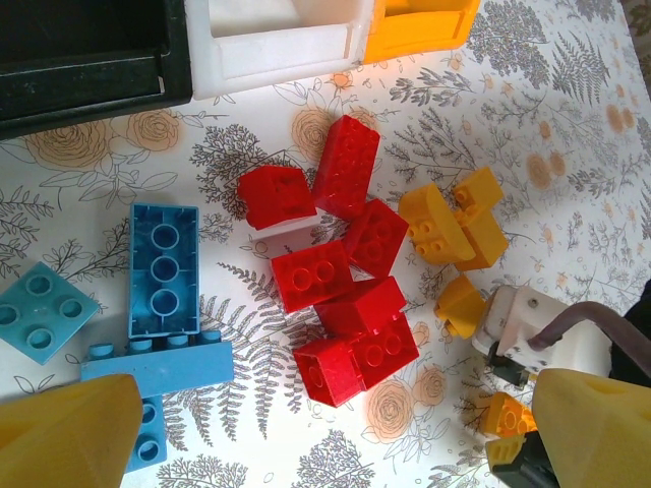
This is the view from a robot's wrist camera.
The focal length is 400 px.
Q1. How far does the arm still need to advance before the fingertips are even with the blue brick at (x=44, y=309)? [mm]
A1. Roughly 68 mm

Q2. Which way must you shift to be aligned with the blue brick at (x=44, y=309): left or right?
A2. Left

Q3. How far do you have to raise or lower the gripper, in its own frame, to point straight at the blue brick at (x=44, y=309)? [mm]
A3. Down: 26 mm

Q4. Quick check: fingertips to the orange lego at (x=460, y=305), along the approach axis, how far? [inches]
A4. Roughly 6.8 in

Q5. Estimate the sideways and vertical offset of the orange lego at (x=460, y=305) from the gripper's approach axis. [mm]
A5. Right: 93 mm, down: 94 mm

